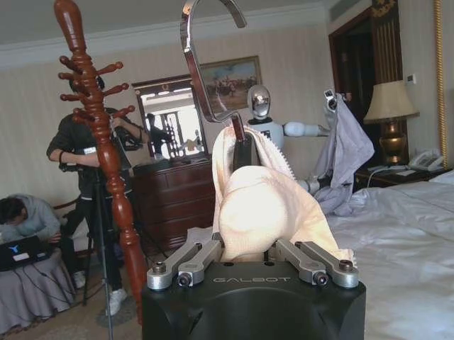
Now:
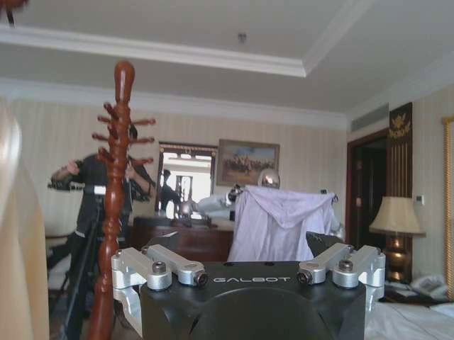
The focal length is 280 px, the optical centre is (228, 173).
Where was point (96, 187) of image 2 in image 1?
[85, 150]
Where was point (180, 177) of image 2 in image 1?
[165, 115]
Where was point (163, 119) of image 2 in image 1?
[128, 58]
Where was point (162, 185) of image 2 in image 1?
[149, 129]
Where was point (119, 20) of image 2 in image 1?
out of view
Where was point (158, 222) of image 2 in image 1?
[157, 166]
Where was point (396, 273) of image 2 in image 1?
[394, 157]
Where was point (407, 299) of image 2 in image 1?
[407, 178]
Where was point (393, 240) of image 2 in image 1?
[388, 126]
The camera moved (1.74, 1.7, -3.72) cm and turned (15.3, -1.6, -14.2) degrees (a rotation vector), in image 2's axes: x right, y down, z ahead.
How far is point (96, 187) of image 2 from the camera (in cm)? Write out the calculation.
Match in image 1: (85, 150)
Lens distortion: small
Corrected for the turn = (85, 150) rotated by (-15.3, 1.6, 14.2) degrees = (96, 191)
Disparity in y = 191 - 187 = 4 px, too small to triangulate
Depth ≈ 189.9 cm
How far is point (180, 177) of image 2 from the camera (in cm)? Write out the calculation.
Match in image 1: (165, 115)
Lens distortion: small
Corrected for the turn = (165, 115) rotated by (-15.3, 1.6, 14.2) degrees = (181, 178)
Disparity in x = 181 - 180 = 1 px, too small to triangulate
Depth ≈ 353.7 cm
